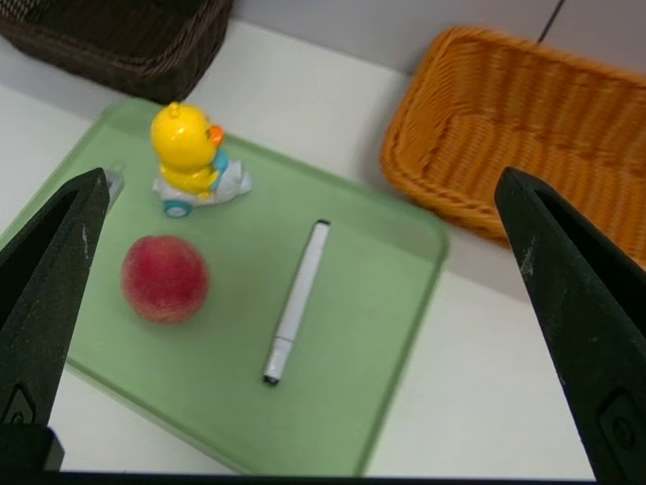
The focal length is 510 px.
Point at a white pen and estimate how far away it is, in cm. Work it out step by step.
Location: (299, 295)
Edges: (269, 385), (324, 220)
Size in the image = √((324 - 269)² + (385 - 220)²) = 174 px
Real size ≈ 15.2 cm
Depth = focal length · real size / size in the image = 510 · 15.2 / 174 = 44.6 cm
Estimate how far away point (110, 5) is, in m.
0.64
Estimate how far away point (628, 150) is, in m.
0.47
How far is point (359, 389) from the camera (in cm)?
40.6
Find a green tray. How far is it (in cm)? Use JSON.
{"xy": [299, 427], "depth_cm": 39.5}
